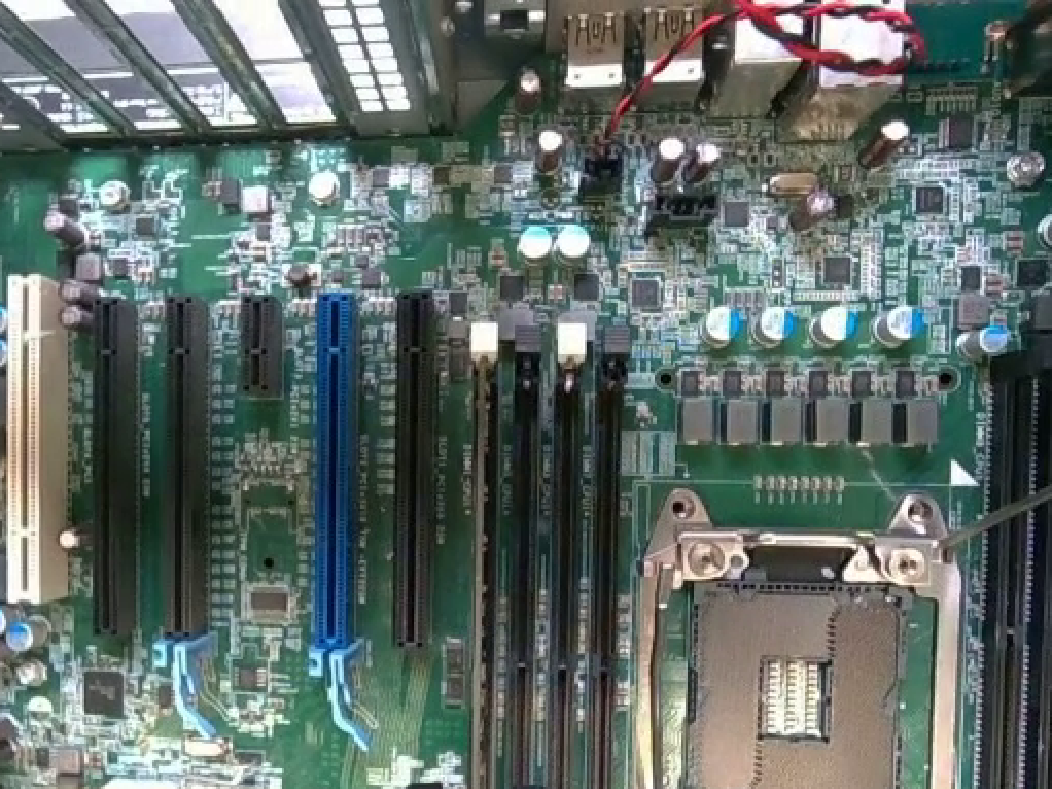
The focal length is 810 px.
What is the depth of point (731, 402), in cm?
19.9
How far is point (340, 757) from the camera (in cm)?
21.8
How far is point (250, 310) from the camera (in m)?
0.208
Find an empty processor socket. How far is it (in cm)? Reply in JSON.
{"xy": [797, 691], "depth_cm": 20.2}
